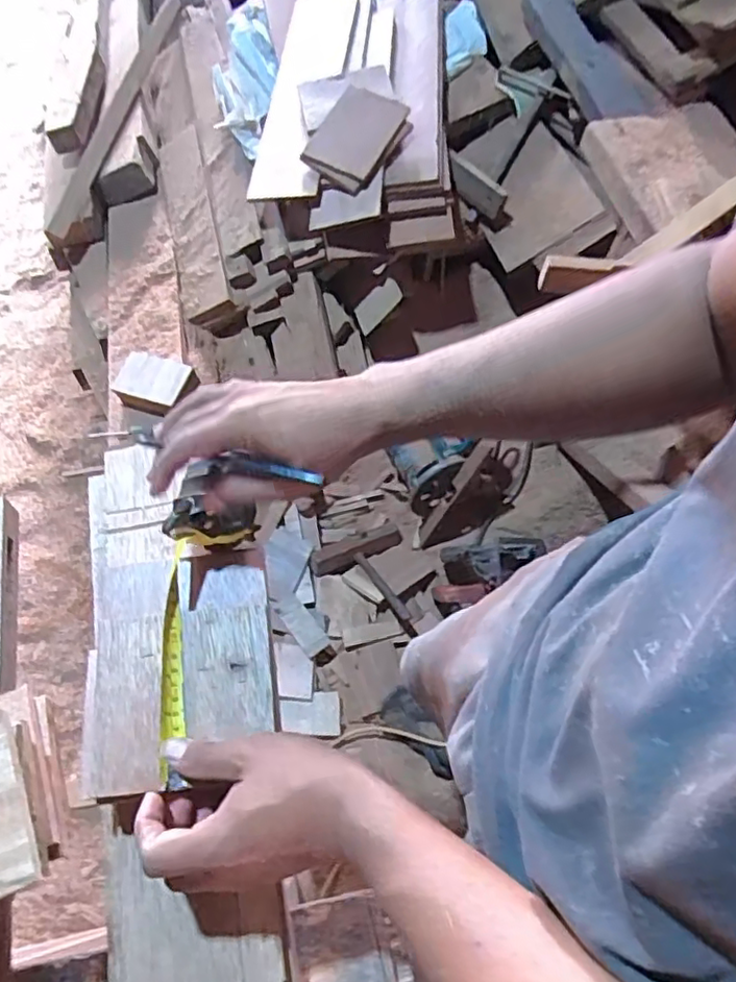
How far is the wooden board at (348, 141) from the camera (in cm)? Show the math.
Edges: (395, 99), (330, 184)
True span ≈ 19.9 cm
Span in pixels = √((395 - 330)² + (184 - 99)²) = 107 px
Focal length ≈ 640 px
Depth = focal length × true span / span in pixels = 640 × 19.9 / 107 = 119.0 cm
